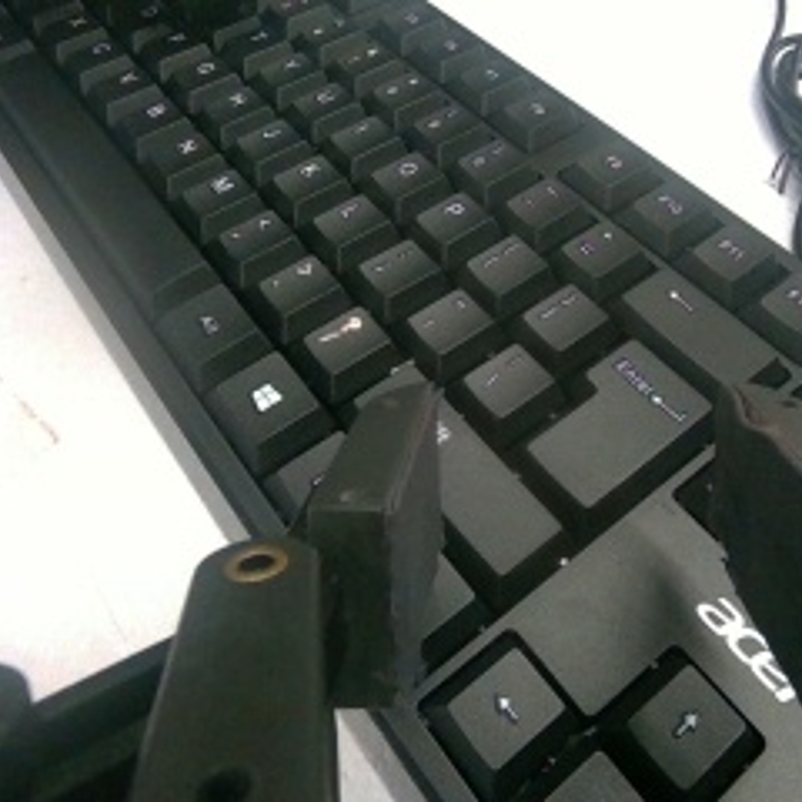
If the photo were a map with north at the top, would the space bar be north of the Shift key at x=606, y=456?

Yes.

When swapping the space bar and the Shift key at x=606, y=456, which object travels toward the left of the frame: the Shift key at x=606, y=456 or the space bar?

The Shift key.

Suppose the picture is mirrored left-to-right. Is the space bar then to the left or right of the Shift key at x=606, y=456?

Right.

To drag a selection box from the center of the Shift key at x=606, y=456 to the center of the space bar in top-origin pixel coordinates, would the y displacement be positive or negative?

Negative.

